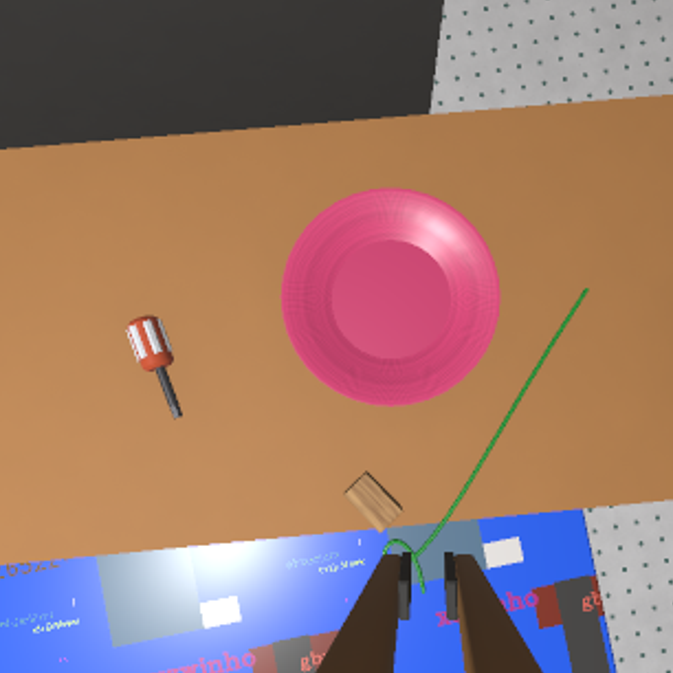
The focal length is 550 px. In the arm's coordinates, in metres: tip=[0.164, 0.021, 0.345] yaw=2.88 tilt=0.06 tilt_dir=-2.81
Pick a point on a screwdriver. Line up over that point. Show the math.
Screwdriver: at (155, 352)
Where the gripper would land: (407, 429)
Error right in the image ≈ -0.195 m
Error up in the image ≈ 0.065 m
Image right, in the arm's axes = (cos(yaw), sin(yaw)) = (cos(2.88), sin(2.88)) = (-0.966, 0.259)
Image up, in the arm's axes = (-sin(yaw), cos(yaw)) = (-0.259, -0.966)
Move = error right * image right + error up * image up = -0.195 * (-0.966, 0.259) + 0.065 * (-0.259, -0.966) = (0.172, -0.113) m
Goal = tip + move = (0.164, 0.021) + (0.172, -0.113) = (0.336, -0.092) m
Length of the move = sqrt(0.172^2 + (-0.113)^2) = 0.206 m
Lined up before moving (within 0.02 m)? 0.206 >= 0.02, so no
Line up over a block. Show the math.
Block: at (372, 502)
Where the gripper would land: (407, 429)
Error right in the image ≈ -0.027 m
Error up in the image ≈ -0.056 m
Image right, in the arm's axes = (cos(yaw), sin(yaw)) = (cos(2.88), sin(2.88)) = (-0.966, 0.259)
Image up, in the arm's axes = (-sin(yaw), cos(yaw)) = (-0.259, -0.966)
Move = error right * image right + error up * image up = -0.027 * (-0.966, 0.259) + (-0.056) * (-0.259, -0.966) = (0.041, 0.047) m
Goal = tip + move = (0.164, 0.021) + (0.041, 0.047) = (0.205, 0.068) m
Length of the move = sqrt(0.041^2 + 0.047^2) = 0.062 m
Lined up before moving (within 0.02 m)? 0.062 >= 0.02, so no
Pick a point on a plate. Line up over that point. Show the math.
Plate: at (390, 298)
Where the gripper would land: (407, 429)
Error right in the image ≈ -0.012 m
Error up in the image ≈ 0.108 m
Image right, in the arm's axes = (cos(yaw), sin(yaw)) = (cos(2.88), sin(2.88)) = (-0.966, 0.259)
Image up, in the arm's axes = (-sin(yaw), cos(yaw)) = (-0.259, -0.966)
Move = error right * image right + error up * image up = -0.012 * (-0.966, 0.259) + 0.108 * (-0.259, -0.966) = (-0.016, -0.107) m
Goal = tip + move = (0.164, 0.021) + (-0.016, -0.107) = (0.148, -0.086) m
Length of the move = sqrt((-0.016)^2 + (-0.107)^2) = 0.108 m
Lined up before moving (within 0.02 m)? 0.108 >= 0.02, so no
